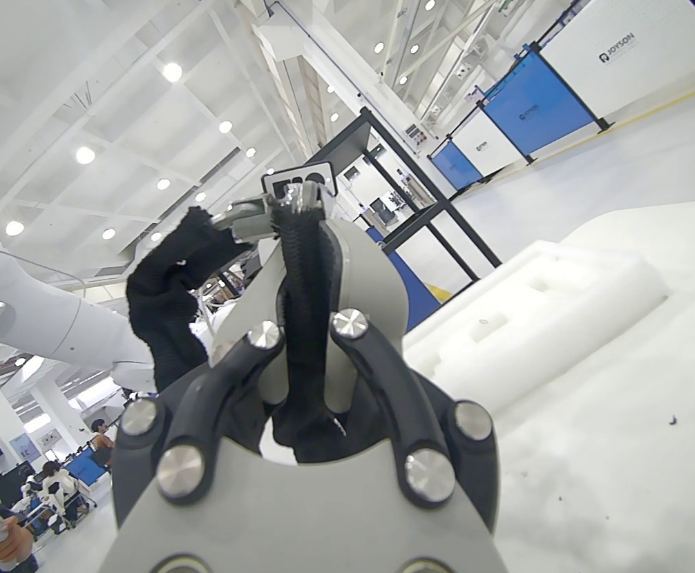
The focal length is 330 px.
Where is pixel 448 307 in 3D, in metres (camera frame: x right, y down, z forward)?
(0.145, 0.031, 0.508)

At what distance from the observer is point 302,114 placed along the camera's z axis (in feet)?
19.58

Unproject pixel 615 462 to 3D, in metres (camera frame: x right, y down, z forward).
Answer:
(0.176, 0.117, 0.232)

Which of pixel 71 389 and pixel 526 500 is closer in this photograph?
pixel 526 500

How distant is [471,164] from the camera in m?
4.56

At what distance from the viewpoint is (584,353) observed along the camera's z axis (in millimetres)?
323

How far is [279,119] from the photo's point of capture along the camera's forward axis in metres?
6.19

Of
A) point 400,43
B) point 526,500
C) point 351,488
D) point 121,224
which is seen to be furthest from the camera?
point 121,224

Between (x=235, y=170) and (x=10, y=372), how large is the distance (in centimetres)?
535.8

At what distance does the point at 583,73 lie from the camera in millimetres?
2717

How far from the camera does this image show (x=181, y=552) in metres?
0.05

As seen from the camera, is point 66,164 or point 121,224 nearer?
point 66,164

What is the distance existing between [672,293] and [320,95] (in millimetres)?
6237

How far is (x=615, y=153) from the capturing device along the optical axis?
239.6cm

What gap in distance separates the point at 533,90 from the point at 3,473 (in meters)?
8.05

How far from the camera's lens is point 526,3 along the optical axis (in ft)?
15.49

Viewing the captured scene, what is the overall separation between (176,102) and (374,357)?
19.443 ft

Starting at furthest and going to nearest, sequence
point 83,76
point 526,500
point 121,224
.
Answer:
point 121,224 → point 83,76 → point 526,500

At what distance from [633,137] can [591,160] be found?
0.32 meters

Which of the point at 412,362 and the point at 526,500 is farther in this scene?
the point at 412,362

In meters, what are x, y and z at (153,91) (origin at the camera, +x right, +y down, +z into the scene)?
(-2.812, -2.783, 4.162)

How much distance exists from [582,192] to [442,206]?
1943 mm

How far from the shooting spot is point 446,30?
5.58 meters
